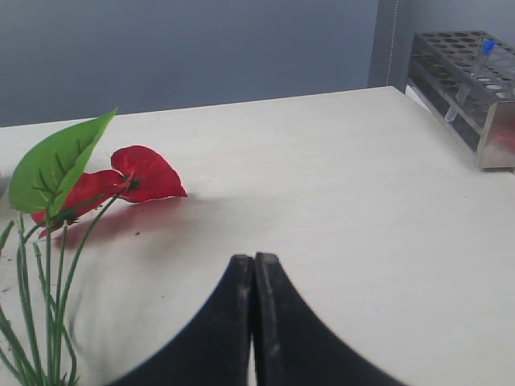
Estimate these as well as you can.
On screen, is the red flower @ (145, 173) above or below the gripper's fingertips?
Above
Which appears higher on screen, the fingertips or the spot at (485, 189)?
The spot at (485, 189)
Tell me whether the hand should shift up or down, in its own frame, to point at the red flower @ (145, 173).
Down
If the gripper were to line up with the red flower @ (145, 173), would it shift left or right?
Left
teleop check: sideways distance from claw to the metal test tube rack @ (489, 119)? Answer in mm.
Right 272 millimeters
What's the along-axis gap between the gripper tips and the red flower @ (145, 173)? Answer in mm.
278 millimeters
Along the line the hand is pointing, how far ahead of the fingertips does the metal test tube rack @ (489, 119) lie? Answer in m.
0.349 meters
